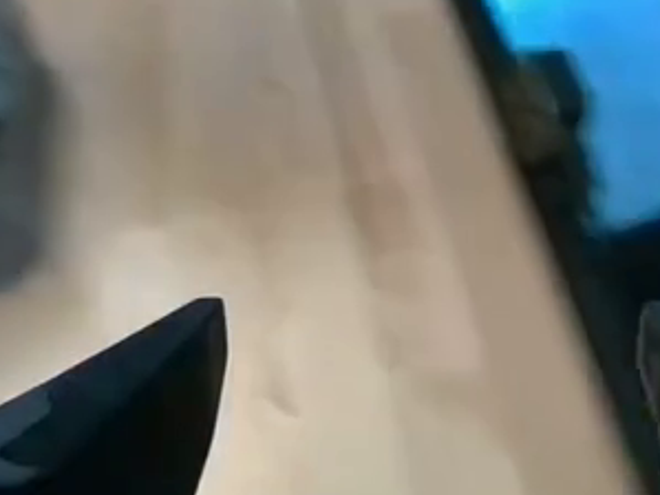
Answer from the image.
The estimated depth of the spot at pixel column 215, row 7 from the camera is 478 mm.
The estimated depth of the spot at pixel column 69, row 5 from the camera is 487 mm.
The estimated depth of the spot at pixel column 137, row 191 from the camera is 403 mm.
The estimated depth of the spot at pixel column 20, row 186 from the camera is 409 mm.
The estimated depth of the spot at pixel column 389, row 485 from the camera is 317 mm.
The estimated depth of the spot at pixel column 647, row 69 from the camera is 1464 mm.
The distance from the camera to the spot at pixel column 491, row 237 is 376 mm.
